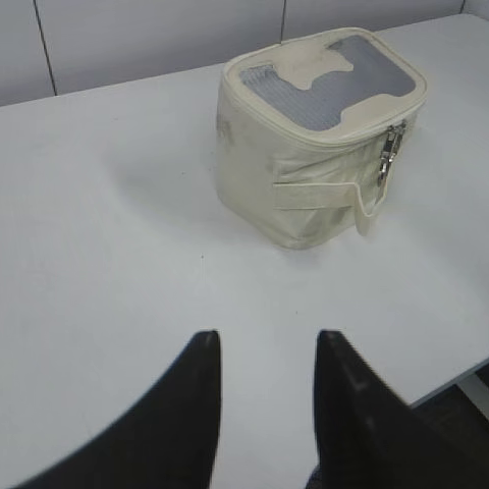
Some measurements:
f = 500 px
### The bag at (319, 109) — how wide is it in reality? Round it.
roughly 16 cm

